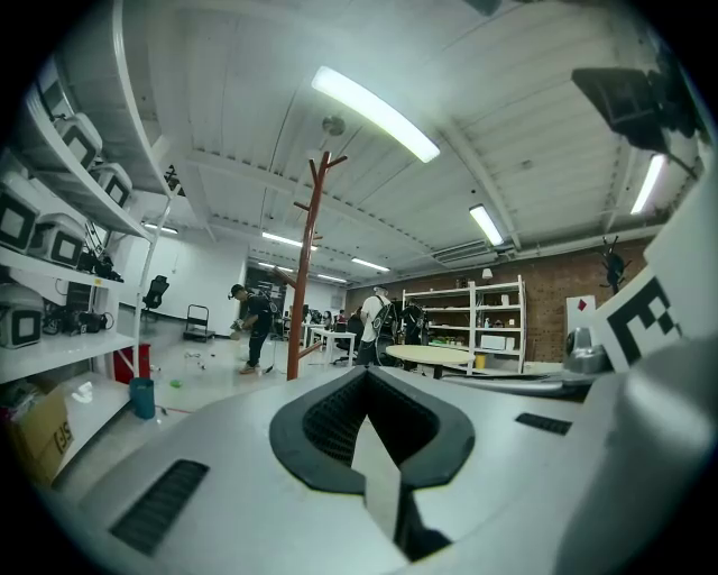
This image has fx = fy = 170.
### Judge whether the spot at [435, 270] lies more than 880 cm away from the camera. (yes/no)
No

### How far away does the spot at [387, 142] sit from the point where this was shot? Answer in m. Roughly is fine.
1.44 m

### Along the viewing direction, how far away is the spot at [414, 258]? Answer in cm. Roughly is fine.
425 cm

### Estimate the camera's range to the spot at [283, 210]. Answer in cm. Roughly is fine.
283 cm

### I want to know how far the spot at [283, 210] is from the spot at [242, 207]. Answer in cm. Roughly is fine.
84 cm

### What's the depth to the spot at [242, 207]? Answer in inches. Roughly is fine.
106 in

